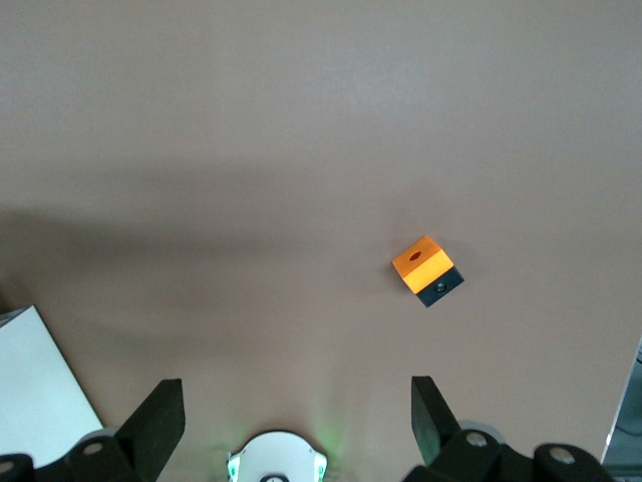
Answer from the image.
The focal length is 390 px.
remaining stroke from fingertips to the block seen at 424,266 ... 40 cm
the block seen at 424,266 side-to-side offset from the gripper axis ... right 16 cm
